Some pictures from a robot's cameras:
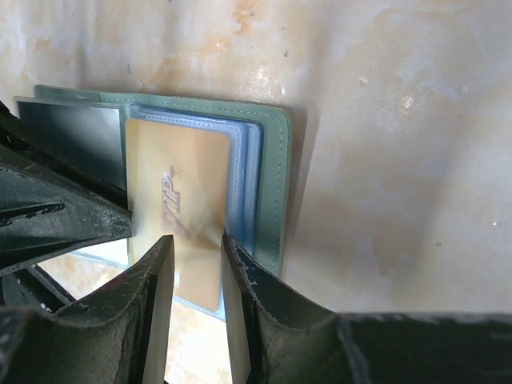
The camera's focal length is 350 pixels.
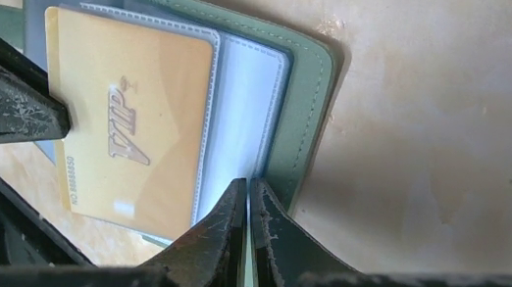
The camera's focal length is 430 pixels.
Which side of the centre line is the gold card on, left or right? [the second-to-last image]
left
